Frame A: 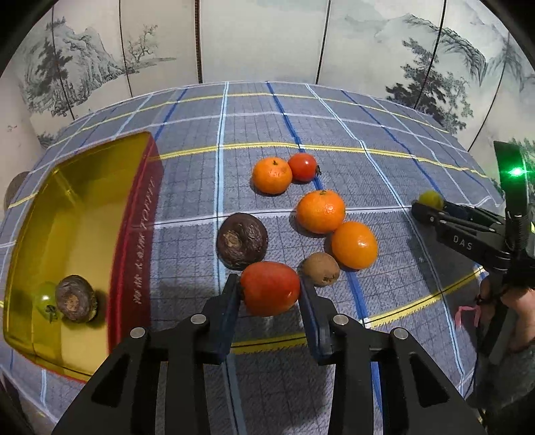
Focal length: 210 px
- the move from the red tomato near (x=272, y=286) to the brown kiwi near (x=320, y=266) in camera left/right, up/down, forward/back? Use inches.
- Right: 1.4 inches; up: 0.1 inches; forward: 1.4 inches.
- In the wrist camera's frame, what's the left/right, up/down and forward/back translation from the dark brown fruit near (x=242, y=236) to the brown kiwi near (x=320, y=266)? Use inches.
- Right: 2.1 inches; down: 0.8 inches; back: 0.1 inches.
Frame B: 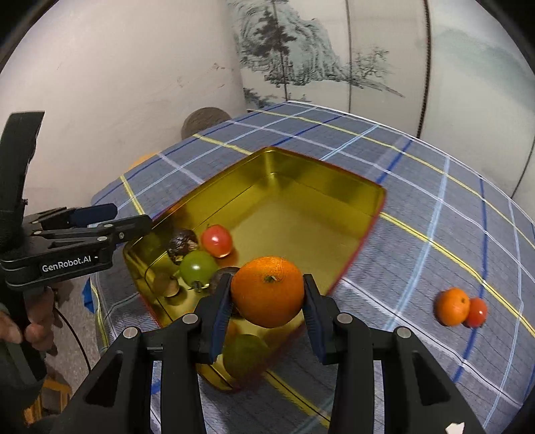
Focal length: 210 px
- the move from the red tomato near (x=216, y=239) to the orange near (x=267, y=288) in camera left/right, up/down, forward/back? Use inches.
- Right: 1.9 inches; down: 0.6 inches; back: 4.1 inches.
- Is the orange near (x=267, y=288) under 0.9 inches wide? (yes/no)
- No.
